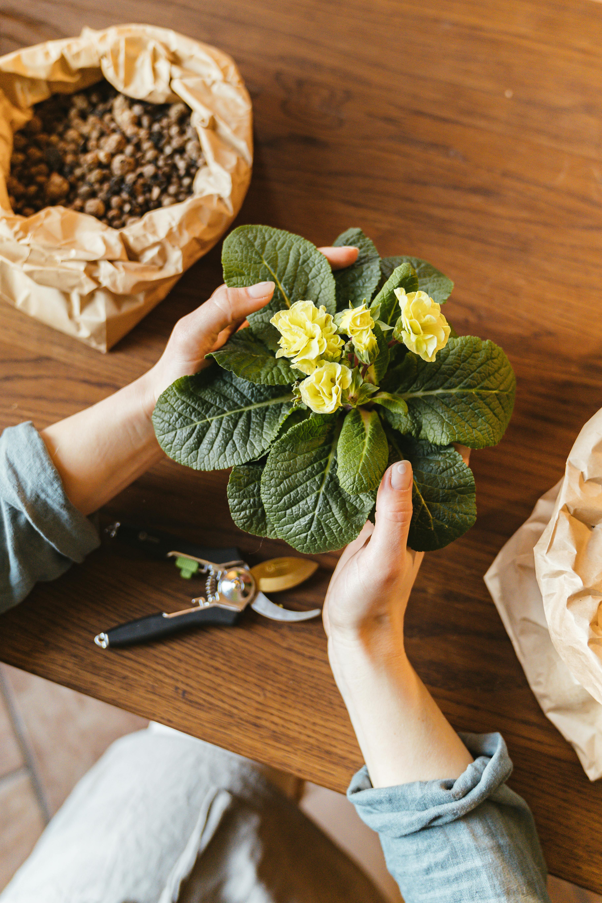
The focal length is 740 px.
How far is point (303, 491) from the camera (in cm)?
49.0
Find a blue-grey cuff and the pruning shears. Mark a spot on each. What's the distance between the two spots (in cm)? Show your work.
Blue-grey cuff: at (436, 793), depth ≈ 55.7 cm
Pruning shears: at (218, 586), depth ≈ 63.1 cm
Gap across the image ≈ 22.4 cm
Depth gap = 63.1 - 55.7 = 7.4 cm
Distance = √(gap across the image² + depth gap²) = √(22.4² + 7.4²) = 23.6 cm
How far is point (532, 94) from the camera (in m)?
0.689
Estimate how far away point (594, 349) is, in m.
0.661
